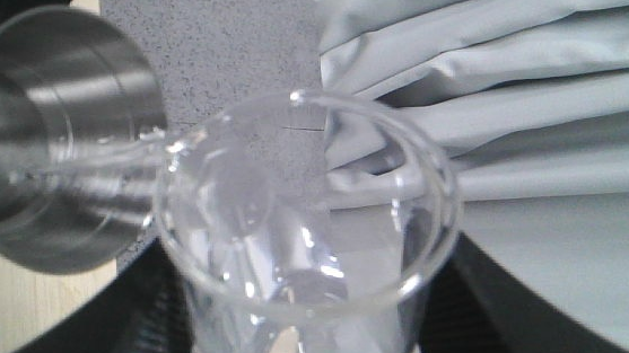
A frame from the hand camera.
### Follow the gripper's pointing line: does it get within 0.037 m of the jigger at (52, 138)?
no

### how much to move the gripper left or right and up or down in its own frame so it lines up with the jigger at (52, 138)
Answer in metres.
left: 0.055 m and up: 0.022 m

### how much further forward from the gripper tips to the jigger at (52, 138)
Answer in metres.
0.011 m

